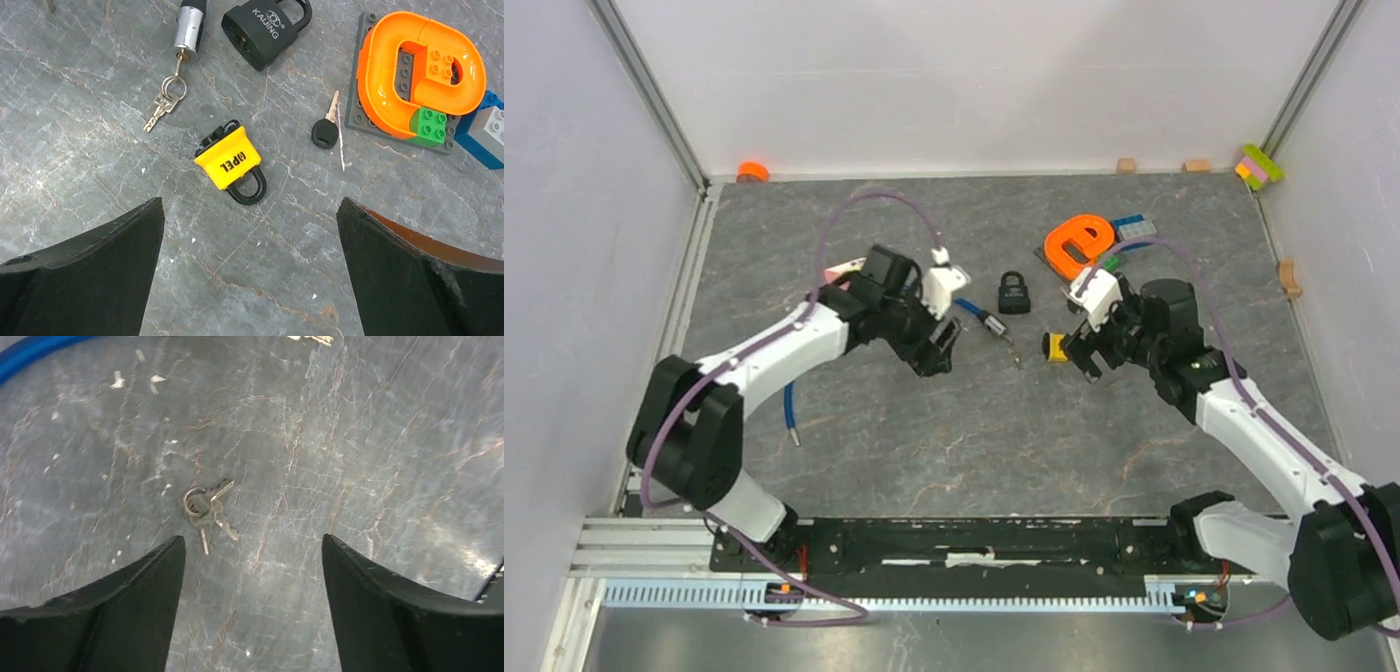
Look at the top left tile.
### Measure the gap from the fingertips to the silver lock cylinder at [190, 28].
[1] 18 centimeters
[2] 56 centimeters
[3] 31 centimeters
1

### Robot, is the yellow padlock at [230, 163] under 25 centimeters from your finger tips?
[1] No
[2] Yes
2

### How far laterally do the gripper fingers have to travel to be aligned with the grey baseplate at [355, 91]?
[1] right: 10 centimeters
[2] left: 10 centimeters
1

